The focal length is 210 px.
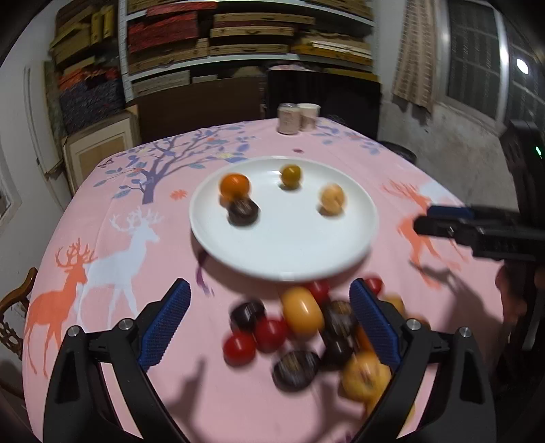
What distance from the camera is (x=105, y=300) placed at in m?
0.186

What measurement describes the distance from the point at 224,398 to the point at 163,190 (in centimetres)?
35.9

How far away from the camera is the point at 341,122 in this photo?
4.668 ft

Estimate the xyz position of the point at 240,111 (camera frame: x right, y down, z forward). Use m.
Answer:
(-0.192, -0.766, 1.268)

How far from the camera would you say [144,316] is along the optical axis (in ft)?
0.244

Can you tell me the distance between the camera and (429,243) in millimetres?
259

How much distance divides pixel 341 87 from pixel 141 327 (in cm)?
170.1

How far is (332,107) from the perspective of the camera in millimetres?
1340

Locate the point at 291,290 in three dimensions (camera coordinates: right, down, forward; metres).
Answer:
(0.020, 0.059, 0.182)

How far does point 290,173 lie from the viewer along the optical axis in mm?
329

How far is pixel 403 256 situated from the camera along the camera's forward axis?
0.245 m

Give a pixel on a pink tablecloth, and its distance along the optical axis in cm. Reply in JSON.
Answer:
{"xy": [136, 239], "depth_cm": 27.0}

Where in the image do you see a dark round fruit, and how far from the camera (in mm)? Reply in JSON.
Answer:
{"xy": [243, 212], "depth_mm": 269}

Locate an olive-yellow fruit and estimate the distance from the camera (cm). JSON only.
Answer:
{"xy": [290, 174], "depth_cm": 32.9}

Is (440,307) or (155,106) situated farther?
(155,106)

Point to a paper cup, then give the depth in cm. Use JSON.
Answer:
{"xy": [308, 117], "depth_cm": 57.7}

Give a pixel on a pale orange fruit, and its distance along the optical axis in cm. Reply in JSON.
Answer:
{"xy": [332, 198], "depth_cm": 29.0}

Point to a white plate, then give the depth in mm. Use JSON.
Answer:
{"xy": [290, 245], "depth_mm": 258}

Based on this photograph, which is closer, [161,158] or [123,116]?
[161,158]

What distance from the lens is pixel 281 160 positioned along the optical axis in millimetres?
376

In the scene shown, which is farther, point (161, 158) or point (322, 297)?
point (161, 158)

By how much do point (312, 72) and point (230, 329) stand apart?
152.8 centimetres

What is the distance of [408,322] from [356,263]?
7.22 inches
